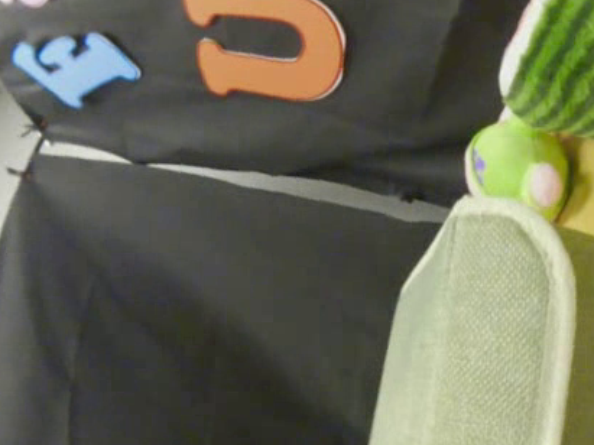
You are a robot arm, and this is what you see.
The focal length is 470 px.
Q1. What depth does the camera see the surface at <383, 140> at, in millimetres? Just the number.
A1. 877

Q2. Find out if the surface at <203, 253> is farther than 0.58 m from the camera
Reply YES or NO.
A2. YES

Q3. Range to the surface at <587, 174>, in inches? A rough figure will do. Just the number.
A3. 16

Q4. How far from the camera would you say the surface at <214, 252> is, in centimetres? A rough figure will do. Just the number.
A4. 111

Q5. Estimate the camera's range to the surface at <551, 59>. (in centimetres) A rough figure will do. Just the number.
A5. 29

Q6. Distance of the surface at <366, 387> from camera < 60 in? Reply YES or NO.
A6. YES

